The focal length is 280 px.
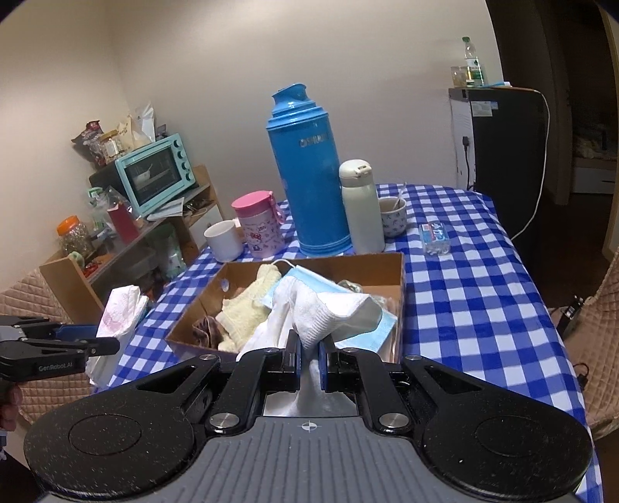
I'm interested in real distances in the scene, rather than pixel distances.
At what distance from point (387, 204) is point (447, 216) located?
0.525 ft

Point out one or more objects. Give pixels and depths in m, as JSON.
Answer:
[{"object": "white cloth", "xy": [328, 309], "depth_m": 0.120}]

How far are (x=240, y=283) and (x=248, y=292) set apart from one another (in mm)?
124

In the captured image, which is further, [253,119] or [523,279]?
[253,119]

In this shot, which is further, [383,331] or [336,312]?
[383,331]

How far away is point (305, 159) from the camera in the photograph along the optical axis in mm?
508

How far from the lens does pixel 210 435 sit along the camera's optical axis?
5.3cm

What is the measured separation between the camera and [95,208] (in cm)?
101.7

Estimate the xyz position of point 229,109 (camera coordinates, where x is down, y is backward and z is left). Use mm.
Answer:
(-748, -1184, 373)

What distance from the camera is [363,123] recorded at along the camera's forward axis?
3.630ft

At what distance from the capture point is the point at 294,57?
0.990 metres

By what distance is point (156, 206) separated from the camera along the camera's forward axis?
1160 mm

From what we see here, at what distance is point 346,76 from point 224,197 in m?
0.878

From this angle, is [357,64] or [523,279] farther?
[357,64]

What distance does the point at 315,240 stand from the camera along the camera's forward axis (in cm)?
60.2

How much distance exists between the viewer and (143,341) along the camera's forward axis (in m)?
0.509

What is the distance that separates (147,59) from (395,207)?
151.7 cm

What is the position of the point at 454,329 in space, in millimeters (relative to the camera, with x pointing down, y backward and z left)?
(87, -364, -205)
